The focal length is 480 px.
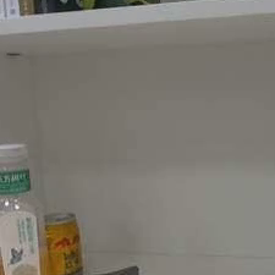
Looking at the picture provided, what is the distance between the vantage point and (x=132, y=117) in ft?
2.50

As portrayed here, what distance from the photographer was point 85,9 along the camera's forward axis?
639mm

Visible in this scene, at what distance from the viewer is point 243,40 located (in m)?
0.66

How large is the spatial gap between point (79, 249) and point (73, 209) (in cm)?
13.5

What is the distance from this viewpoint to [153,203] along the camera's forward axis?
2.502 feet

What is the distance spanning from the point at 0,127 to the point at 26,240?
21.6cm

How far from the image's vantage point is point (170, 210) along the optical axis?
2.469 ft

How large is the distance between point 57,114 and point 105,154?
10.2 cm

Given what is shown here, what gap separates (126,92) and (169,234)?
231 mm

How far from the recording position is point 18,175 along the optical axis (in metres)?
0.60

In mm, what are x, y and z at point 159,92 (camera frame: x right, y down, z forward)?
(35, -68, 738)

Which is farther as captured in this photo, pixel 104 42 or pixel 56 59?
pixel 56 59

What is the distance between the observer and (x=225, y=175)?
71.2 cm

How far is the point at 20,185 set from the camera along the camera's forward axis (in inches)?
23.68

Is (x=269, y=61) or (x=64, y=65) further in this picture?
(x=64, y=65)

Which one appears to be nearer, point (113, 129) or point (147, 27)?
point (147, 27)

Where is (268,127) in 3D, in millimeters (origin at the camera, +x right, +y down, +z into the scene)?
(189, -15, 680)
